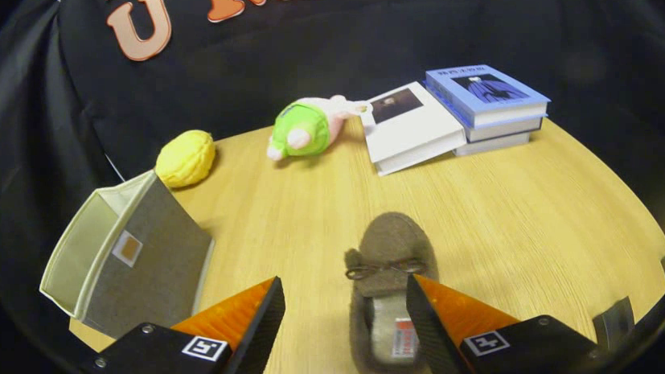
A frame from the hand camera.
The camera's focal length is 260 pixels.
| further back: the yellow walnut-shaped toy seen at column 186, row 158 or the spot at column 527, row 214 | yellow walnut-shaped toy seen at column 186, row 158 |
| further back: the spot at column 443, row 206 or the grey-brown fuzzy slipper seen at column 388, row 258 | spot at column 443, row 206 |
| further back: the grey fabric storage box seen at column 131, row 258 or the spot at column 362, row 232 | spot at column 362, row 232 |
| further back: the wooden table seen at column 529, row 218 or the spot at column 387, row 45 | spot at column 387, row 45 |
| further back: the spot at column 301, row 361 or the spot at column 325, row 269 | spot at column 325, row 269 |
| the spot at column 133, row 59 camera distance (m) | 0.621 |
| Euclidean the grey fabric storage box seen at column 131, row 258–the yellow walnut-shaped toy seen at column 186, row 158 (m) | 0.374 |
